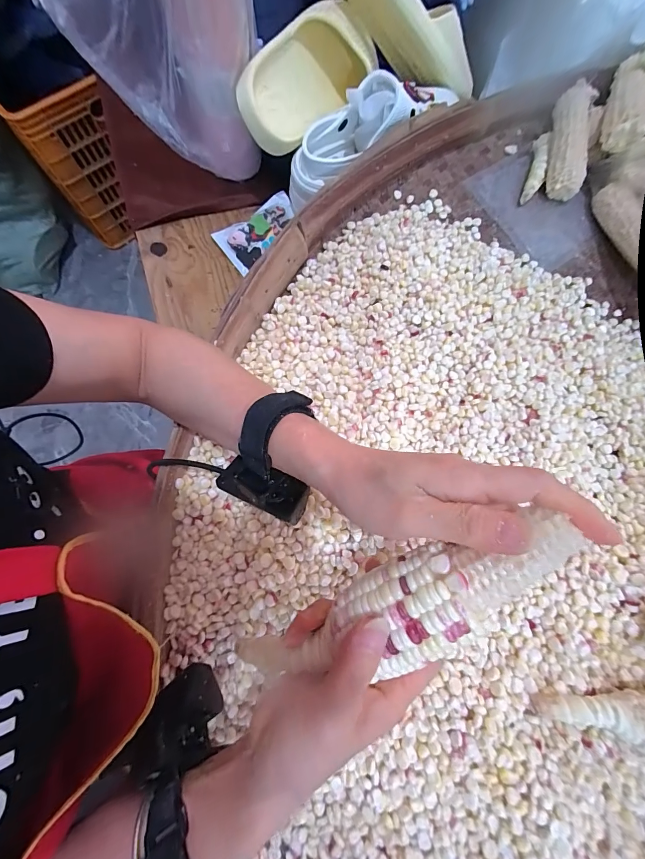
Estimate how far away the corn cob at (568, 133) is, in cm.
40.0
